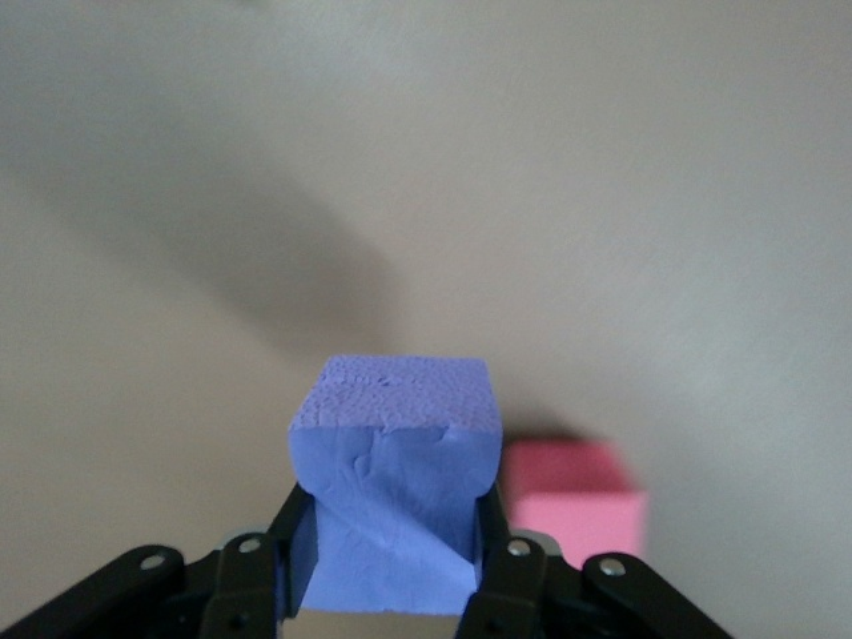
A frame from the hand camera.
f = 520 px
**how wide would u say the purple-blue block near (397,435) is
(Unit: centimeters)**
5.0 cm

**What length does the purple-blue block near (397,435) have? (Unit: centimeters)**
7.6 cm

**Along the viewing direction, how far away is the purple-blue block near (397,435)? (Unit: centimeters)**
13.1 cm

